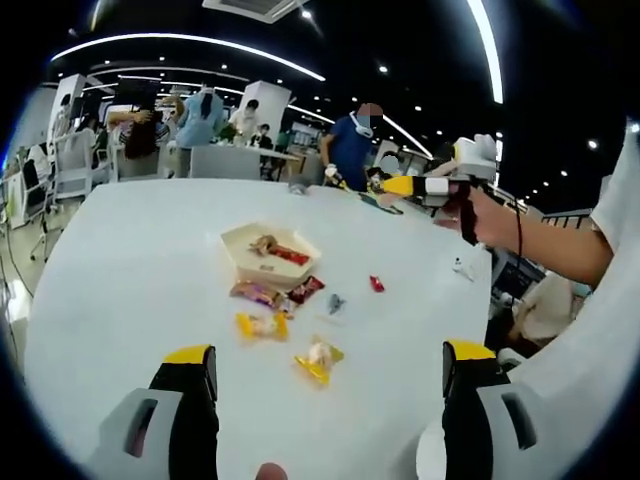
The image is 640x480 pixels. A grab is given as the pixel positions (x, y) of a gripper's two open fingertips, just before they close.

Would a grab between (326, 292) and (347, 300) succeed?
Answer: No

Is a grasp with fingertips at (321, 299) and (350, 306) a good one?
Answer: Yes

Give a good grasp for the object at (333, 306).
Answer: [[317, 298], [353, 312]]

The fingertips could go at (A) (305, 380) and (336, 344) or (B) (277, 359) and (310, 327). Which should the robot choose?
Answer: A

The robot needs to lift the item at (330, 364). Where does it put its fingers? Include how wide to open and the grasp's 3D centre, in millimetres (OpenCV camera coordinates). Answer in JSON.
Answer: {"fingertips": [[306, 380], [334, 344]], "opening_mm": 77, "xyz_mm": [-4, 153, 255]}

